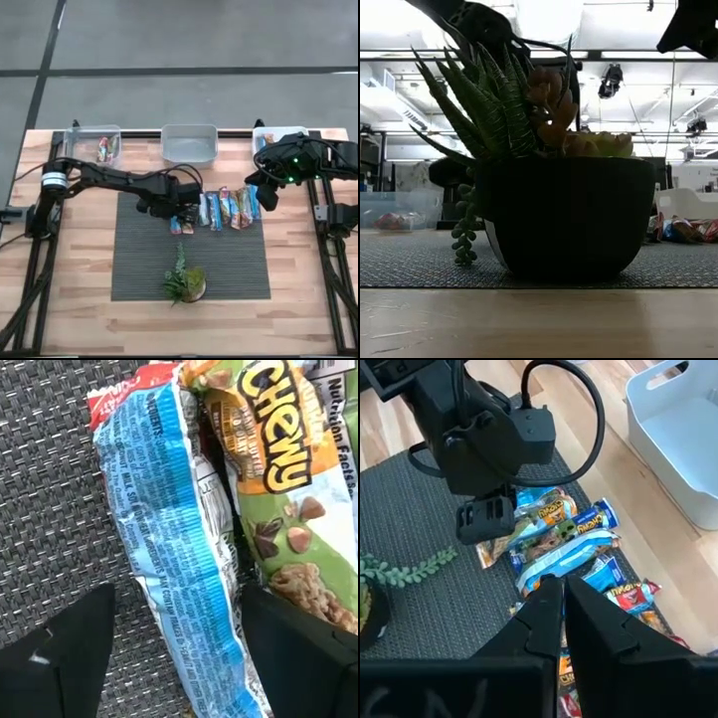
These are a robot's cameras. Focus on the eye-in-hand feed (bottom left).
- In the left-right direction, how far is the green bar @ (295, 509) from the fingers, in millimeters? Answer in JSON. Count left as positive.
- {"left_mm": -30}
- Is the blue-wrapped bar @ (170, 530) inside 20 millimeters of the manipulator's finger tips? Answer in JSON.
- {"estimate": false}
